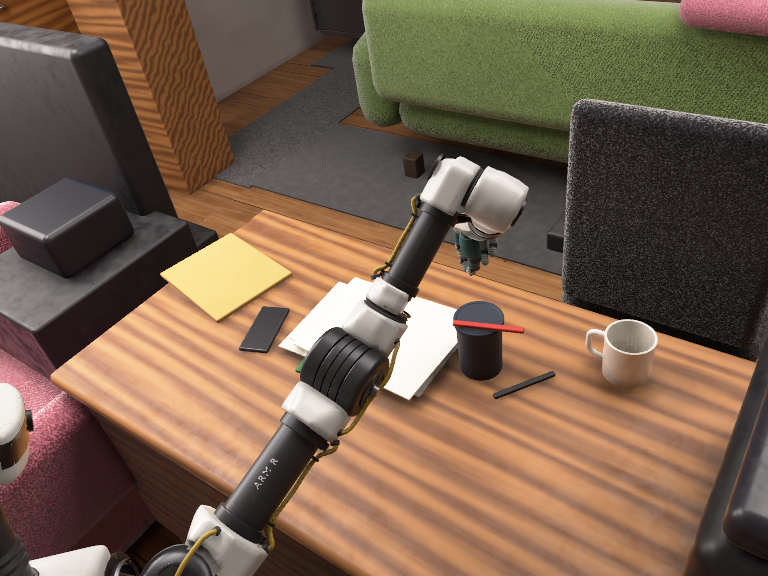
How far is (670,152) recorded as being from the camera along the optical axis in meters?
1.296

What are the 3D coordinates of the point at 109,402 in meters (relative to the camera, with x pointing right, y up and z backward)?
(-0.570, -0.238, -1.356)

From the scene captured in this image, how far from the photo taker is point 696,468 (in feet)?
3.497

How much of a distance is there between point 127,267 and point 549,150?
177.4cm

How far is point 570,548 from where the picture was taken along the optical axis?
0.993 m

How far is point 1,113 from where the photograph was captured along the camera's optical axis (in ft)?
7.124

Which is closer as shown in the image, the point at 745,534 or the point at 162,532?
the point at 745,534

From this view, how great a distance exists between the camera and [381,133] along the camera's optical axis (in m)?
3.731

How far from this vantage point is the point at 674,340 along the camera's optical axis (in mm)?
1280

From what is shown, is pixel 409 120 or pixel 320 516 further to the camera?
pixel 409 120

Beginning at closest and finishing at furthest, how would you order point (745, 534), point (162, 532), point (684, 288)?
1. point (745, 534)
2. point (684, 288)
3. point (162, 532)

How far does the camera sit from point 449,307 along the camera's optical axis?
55.24 inches

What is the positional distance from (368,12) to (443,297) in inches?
67.92

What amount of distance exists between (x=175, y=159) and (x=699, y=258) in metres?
2.699

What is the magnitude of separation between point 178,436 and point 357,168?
2.399 m

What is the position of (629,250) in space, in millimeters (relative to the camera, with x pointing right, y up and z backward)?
(561, 86, -1491)

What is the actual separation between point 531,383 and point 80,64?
141.3 cm

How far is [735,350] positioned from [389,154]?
2.319 m

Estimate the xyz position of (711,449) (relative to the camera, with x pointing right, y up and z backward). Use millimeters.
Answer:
(546, -269, -1089)

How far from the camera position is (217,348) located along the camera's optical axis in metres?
1.437

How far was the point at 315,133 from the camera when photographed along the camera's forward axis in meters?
3.842

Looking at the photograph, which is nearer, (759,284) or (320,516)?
(320,516)

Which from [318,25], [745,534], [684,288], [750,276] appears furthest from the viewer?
[318,25]
